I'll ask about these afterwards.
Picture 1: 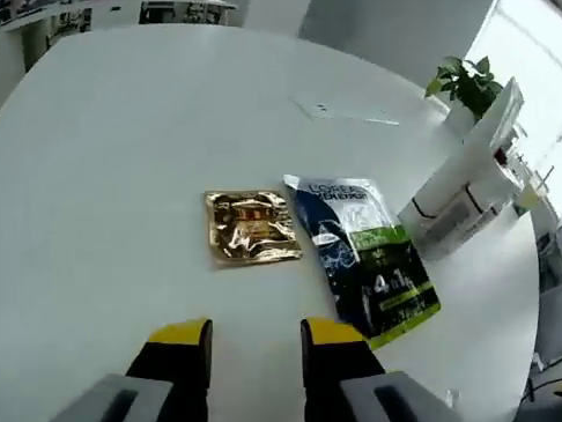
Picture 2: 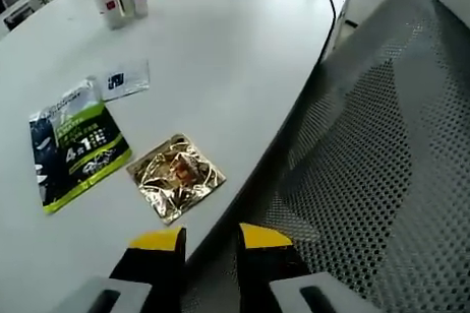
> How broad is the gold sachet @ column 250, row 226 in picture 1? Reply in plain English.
Something like 6.1 cm.
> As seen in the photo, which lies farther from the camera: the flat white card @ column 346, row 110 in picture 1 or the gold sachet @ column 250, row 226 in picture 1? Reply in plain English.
I'd go with the flat white card.
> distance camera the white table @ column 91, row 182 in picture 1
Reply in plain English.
The white table @ column 91, row 182 in picture 1 sits about 15.5 cm away.
